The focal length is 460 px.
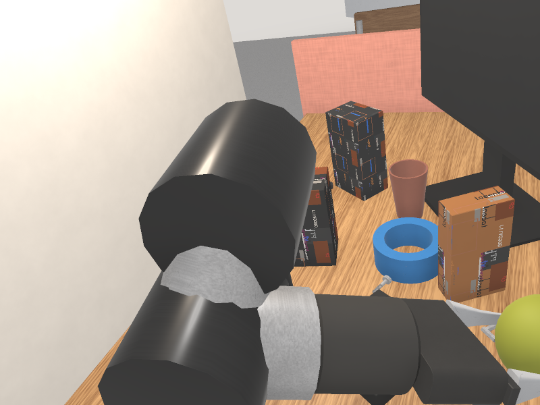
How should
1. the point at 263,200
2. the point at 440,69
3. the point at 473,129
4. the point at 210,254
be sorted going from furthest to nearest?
the point at 440,69
the point at 473,129
the point at 210,254
the point at 263,200

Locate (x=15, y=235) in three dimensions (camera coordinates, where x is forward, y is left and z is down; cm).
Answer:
(79.7, 44.4, 5.8)

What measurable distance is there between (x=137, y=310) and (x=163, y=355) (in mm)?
905

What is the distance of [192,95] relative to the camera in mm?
1217

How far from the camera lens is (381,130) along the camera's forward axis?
2.909 feet

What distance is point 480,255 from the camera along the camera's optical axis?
632mm

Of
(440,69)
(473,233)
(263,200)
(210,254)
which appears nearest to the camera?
(263,200)

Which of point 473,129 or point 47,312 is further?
point 47,312

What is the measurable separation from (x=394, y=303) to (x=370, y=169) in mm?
622

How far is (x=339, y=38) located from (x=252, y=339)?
3.586 ft

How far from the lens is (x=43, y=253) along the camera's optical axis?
85.0cm

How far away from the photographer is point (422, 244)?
0.78 m

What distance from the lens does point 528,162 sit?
0.67 metres

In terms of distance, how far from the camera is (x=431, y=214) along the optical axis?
86.1 cm

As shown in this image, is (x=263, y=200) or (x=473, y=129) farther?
(x=473, y=129)

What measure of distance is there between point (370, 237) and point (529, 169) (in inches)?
11.13

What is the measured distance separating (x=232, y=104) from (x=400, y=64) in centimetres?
97.5

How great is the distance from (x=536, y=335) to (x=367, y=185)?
62.2cm

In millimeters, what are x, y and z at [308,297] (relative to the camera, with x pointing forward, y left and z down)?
(302, -26, 63)

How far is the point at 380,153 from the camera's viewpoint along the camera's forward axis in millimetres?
910

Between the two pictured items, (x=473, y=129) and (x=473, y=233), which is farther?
(x=473, y=129)

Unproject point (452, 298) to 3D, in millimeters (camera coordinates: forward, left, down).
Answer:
(667, -266, 139)

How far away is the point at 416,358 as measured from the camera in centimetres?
29.3
